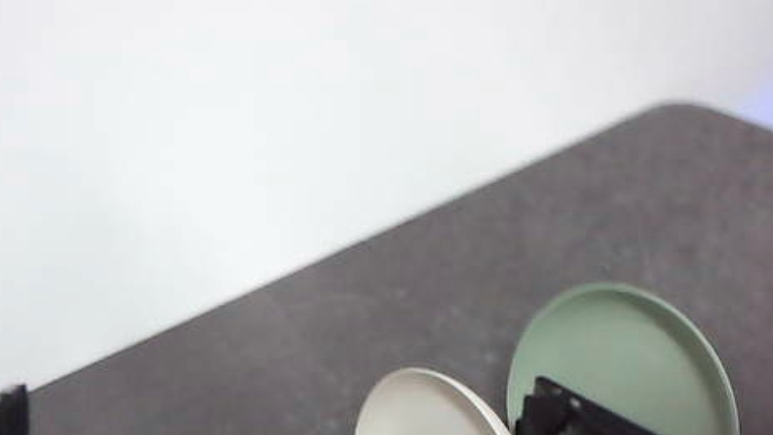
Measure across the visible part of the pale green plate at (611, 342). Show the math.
Real size ≈ 16.0 cm
Edge pixels: (517, 347), (728, 386)
Size in the image = sqrt((728 - 517)^2 + (386 - 347)^2) = 215 px
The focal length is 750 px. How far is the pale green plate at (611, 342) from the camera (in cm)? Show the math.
Depth = focal length * real size / size in the image = 750 * 16.0 / 215 = 55.8 cm
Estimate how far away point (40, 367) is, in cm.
90.1
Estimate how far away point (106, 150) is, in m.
0.814
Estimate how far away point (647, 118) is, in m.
1.131
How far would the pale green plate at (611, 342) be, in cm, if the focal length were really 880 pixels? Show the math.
Depth = focal length * real size / size in the image = 880 * 16.0 / 215 = 65.5 cm
